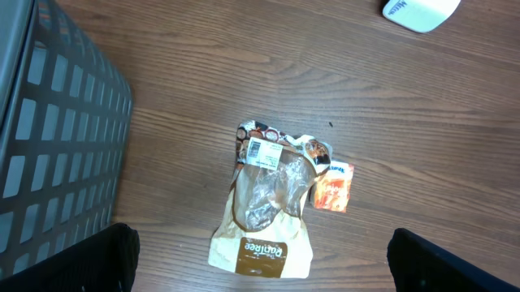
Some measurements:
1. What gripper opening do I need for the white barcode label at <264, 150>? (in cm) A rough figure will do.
5 centimetres
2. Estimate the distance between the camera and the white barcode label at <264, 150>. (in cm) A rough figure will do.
38 centimetres
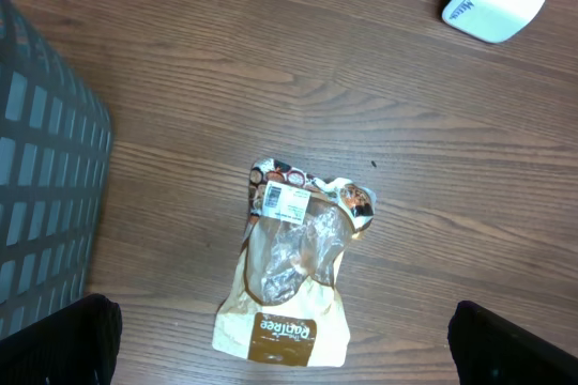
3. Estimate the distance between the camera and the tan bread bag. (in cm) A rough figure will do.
37 centimetres
